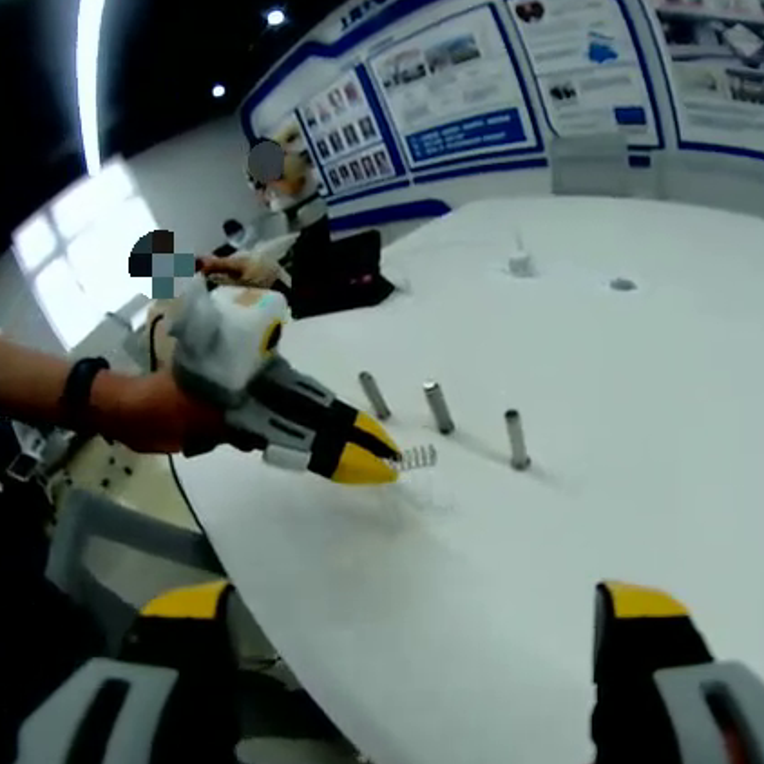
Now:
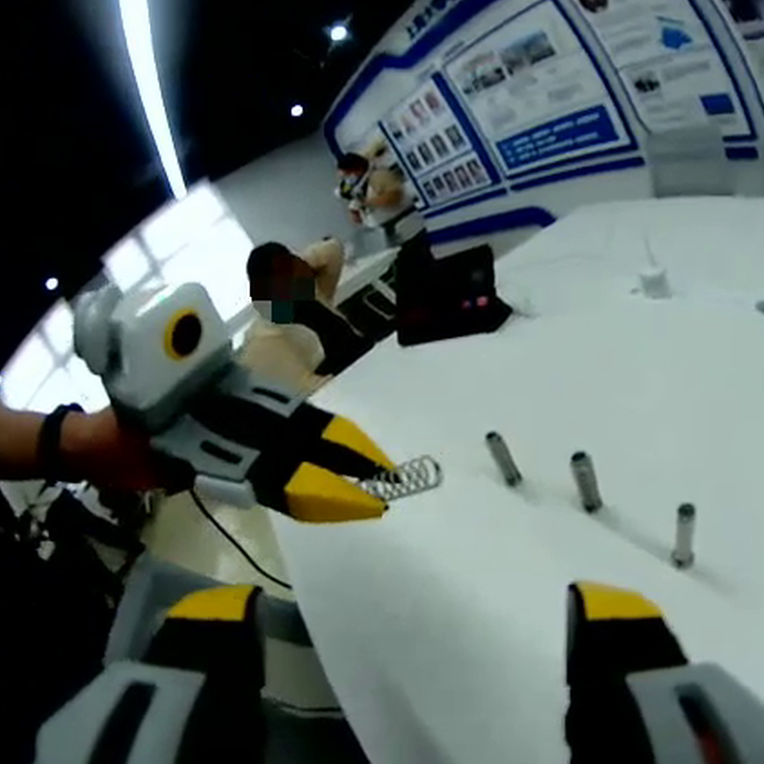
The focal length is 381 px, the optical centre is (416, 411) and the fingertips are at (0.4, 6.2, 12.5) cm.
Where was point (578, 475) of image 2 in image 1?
[431, 402]
